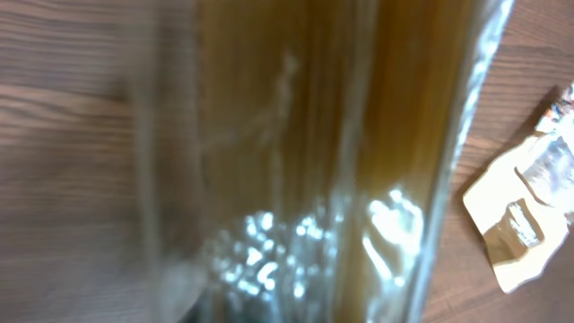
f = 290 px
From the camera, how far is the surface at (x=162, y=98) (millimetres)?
~191 mm

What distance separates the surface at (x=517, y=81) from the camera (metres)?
~0.327 m

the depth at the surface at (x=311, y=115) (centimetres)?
~22.8 cm

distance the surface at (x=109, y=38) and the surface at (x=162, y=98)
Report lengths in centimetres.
~4.6 cm

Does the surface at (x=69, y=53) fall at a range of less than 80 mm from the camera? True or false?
false

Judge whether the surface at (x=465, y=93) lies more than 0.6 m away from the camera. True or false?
false

